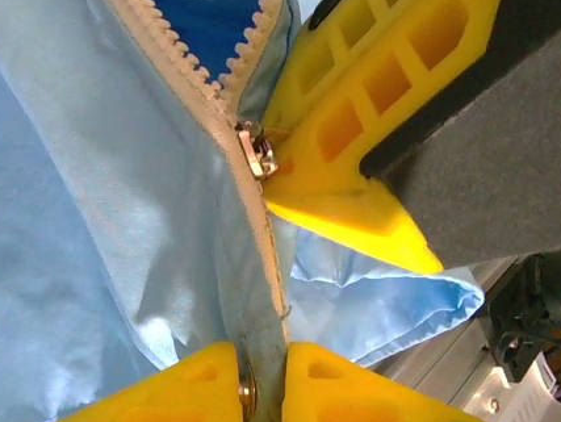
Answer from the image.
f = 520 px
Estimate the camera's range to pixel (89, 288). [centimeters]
I'd say 20.2 centimeters.
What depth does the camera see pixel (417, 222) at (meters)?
Around 0.088 meters.
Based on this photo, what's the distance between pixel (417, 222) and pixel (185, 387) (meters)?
The distance is about 0.045 meters.
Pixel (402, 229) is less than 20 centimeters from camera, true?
Yes.
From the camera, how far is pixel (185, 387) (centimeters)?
It's about 7.6 centimeters away.
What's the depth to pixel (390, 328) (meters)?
0.315 meters, roughly.
